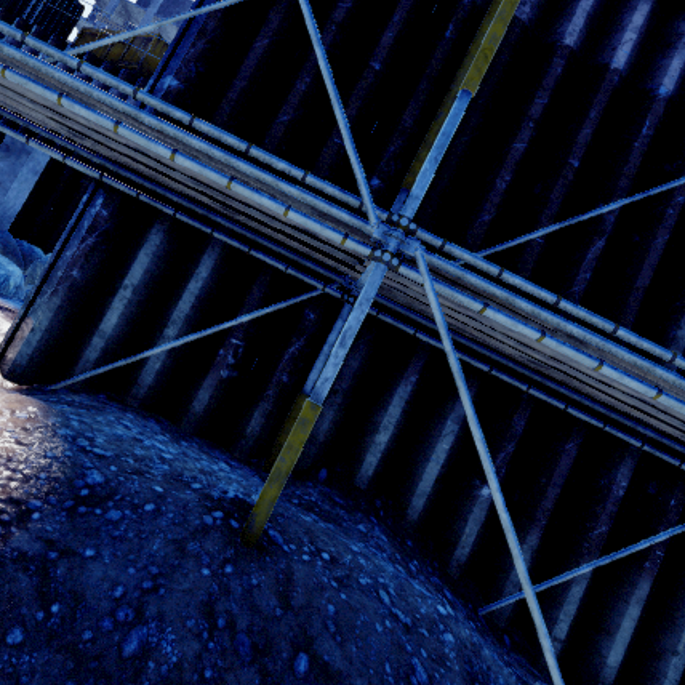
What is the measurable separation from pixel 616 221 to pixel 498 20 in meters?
2.53

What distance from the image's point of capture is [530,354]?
13.0 feet

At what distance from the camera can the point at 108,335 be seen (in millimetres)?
4186

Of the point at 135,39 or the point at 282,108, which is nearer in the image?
the point at 282,108

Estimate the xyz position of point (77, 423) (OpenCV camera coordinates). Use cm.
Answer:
(-162, 49, 302)

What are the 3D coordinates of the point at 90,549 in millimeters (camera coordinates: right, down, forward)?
(-1117, 911, 2208)

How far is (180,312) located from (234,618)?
2636mm

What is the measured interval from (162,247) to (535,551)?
408cm

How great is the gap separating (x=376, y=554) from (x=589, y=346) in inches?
74.4

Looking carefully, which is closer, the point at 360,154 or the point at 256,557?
the point at 256,557

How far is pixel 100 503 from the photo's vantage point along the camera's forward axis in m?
2.44

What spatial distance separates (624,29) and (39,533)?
6109 mm

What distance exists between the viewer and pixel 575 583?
4486mm

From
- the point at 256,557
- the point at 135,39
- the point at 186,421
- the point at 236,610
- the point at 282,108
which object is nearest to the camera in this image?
the point at 236,610

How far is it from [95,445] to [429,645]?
218 cm

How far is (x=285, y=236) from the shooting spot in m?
3.84

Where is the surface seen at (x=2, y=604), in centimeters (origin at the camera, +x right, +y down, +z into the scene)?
(-128, 98, 186)

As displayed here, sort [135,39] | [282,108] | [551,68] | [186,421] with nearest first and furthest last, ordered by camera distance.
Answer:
[186,421]
[282,108]
[551,68]
[135,39]

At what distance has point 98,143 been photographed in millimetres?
3732

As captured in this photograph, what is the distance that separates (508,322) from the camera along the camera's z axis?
2.87 metres

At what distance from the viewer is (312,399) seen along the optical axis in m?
2.72

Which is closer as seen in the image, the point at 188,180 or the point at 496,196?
the point at 188,180

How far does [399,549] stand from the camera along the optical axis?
3998 mm
